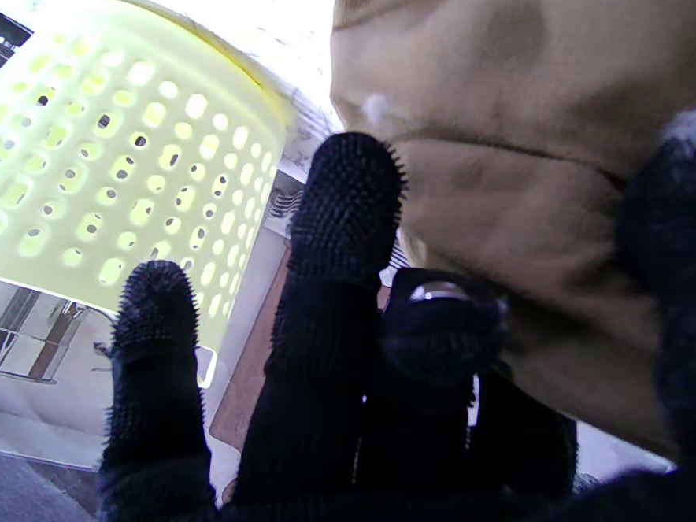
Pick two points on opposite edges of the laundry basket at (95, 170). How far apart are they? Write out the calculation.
Physical size ~ 17.0 cm
Opposite edges: (50, 293), (138, 5)
Size in pixels = sqrt((138 - 50)**2 + (293 - 5)**2) = 301 px
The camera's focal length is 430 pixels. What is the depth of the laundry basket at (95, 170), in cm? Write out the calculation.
Depth = focal length * physical size / size in pixels = 430 * 17.0 / 301 = 24.3 cm
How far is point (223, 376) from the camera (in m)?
0.48
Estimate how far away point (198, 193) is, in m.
0.26
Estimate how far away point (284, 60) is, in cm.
25.9
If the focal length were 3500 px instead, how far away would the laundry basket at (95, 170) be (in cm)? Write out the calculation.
Depth = focal length * physical size / size in pixels = 3500 * 17.0 / 301 = 197.7 cm
